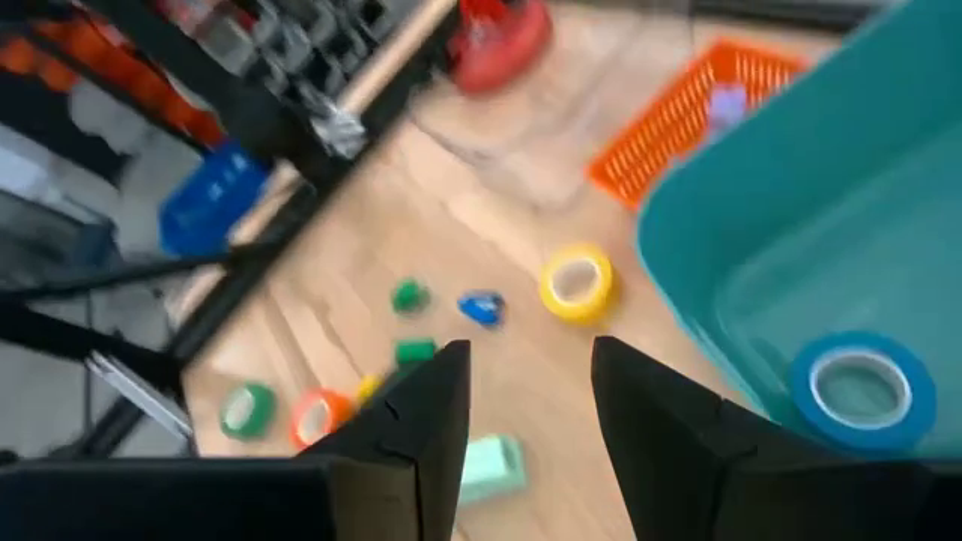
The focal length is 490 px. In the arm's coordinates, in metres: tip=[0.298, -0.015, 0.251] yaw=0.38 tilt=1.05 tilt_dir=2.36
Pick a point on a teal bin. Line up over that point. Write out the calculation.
Teal bin: pixel (782, 239)
Where the gripper would land: (741, 491)
Offset right in the image ~ 0.068 m
Offset up in the image ~ 0.158 m
Image right, in the arm's axes = (cos(yaw), sin(yaw)) = (cos(0.38), sin(0.38)) = (0.929, 0.371)
Image up, in the arm's axes = (-sin(yaw), cos(yaw)) = (-0.371, 0.929)
Move = offset right * image right + offset up * image up = 0.068 * (0.929, 0.371) + 0.158 * (-0.371, 0.929) = (0.005, 0.172) m
New position = tip + move = (0.298, -0.015) + (0.005, 0.172) = (0.303, 0.157) m
Distance to move = sqrt(0.005**2 + 0.172**2) = 0.172 m
Lined up before the move (within 0.02 m)? 0.172 >= 0.02, so no
